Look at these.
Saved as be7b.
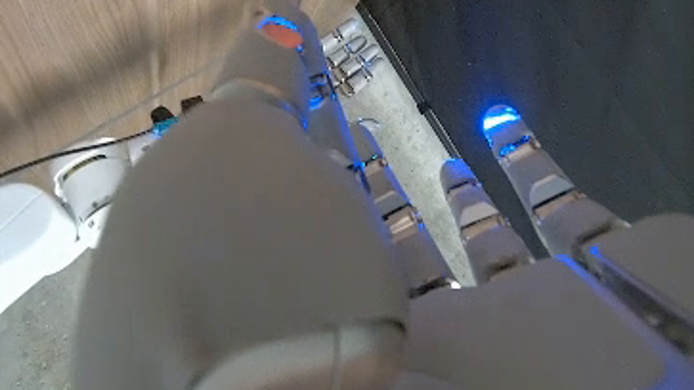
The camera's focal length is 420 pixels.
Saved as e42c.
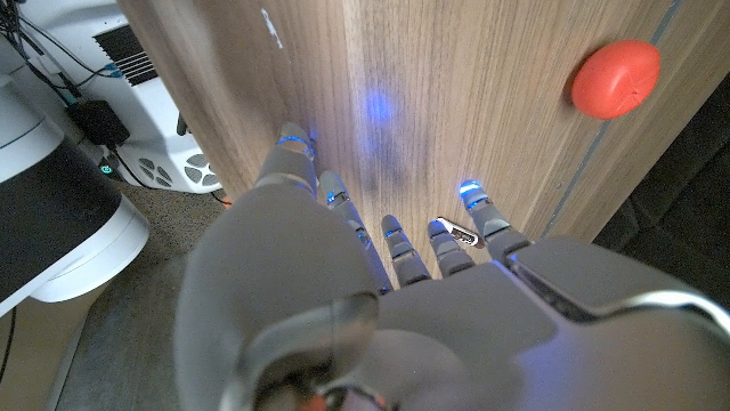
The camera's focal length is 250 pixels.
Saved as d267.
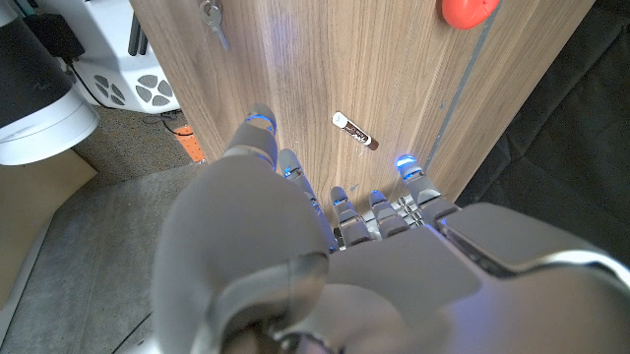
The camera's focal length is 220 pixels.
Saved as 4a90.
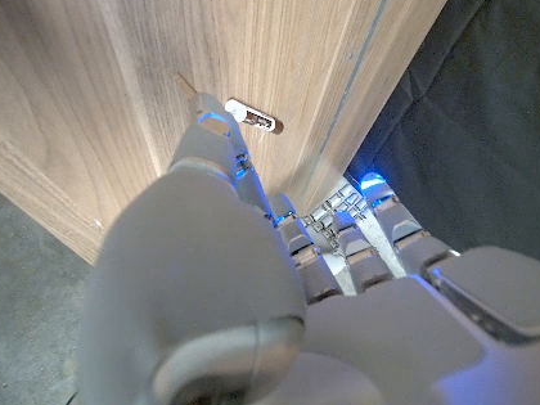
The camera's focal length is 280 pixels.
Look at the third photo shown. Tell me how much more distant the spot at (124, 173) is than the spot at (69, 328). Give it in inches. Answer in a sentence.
I'd say 16.8in.
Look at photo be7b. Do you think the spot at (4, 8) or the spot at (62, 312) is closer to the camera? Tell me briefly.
The spot at (4, 8), I think.
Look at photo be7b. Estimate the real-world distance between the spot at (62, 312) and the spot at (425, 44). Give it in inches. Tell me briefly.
Just about 33.0in.
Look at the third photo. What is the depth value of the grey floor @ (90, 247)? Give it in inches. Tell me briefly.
Looks like 38.5in.
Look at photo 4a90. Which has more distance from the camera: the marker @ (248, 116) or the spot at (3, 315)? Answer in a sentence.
The spot at (3, 315) is the more distant one.
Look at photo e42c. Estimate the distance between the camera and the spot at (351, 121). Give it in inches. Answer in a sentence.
I'd say 7.7in.
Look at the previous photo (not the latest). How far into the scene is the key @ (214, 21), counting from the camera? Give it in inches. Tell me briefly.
About 8.5in from the camera.
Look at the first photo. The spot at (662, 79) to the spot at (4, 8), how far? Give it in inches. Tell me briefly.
Straight line: 31.2in.
